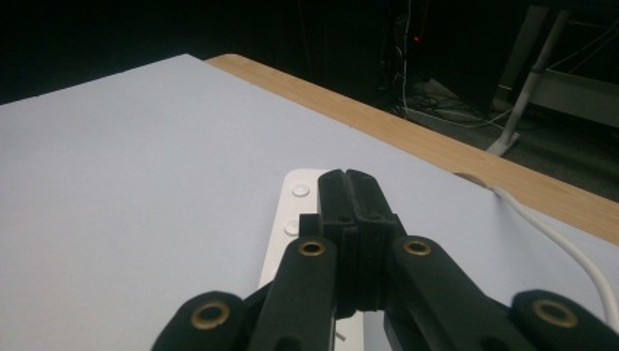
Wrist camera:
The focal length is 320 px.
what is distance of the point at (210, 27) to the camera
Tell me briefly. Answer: The point at (210, 27) appears at a camera distance of 114.1 cm.
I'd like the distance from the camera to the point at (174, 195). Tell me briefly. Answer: In this image, the depth of the point at (174, 195) is roughly 31.5 cm.
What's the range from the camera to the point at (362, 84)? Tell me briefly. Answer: The point at (362, 84) is at a depth of 169.0 cm.
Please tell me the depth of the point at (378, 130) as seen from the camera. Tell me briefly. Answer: The point at (378, 130) lies at roughly 44.9 cm from the camera.
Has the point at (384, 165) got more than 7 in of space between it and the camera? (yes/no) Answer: Yes.
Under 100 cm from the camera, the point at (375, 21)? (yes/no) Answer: No.
